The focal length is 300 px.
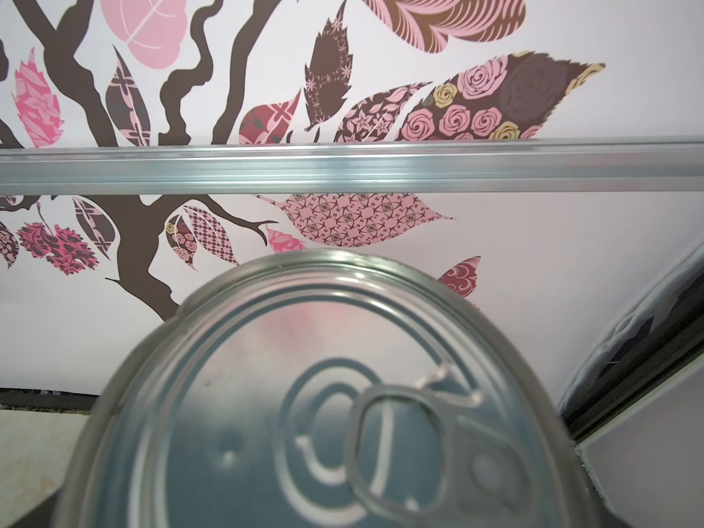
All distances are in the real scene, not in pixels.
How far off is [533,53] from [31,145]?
1.390ft

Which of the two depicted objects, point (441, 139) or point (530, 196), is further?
point (530, 196)

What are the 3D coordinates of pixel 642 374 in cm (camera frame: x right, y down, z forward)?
(35.0, 12.5, 42.0)

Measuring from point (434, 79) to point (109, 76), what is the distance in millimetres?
250

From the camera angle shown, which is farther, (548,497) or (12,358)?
(12,358)

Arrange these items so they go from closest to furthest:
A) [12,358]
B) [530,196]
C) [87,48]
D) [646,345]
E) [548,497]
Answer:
1. [548,497]
2. [87,48]
3. [530,196]
4. [646,345]
5. [12,358]

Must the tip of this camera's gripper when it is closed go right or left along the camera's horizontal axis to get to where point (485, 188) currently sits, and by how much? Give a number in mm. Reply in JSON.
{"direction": "right", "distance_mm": 115}

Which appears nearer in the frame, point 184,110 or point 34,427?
point 184,110

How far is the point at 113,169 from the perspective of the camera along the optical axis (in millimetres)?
218

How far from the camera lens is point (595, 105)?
24.5 cm

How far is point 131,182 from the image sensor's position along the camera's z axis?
22.3 cm

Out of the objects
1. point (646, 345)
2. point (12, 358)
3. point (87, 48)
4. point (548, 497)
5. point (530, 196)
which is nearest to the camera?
point (548, 497)

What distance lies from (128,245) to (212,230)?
4.26 inches

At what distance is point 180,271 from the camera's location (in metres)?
0.348

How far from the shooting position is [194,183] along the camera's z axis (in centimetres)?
22.4

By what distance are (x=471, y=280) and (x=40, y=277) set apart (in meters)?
0.552

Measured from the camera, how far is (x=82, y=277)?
34.5cm

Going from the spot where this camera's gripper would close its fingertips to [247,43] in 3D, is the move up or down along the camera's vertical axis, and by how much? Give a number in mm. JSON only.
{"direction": "up", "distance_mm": 195}

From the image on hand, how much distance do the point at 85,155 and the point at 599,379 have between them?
0.661 m

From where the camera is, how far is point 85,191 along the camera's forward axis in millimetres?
221

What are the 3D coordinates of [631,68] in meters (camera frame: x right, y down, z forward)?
(0.193, -0.128, 0.229)

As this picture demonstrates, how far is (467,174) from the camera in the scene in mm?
234

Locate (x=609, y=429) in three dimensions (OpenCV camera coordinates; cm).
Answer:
(36.9, 22.4, 49.7)

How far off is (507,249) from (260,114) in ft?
0.937

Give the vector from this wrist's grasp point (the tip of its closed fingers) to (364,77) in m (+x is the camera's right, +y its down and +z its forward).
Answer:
(0.022, -0.178, 0.124)

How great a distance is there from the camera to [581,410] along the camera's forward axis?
0.509 m

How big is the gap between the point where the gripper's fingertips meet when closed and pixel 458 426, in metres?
0.046
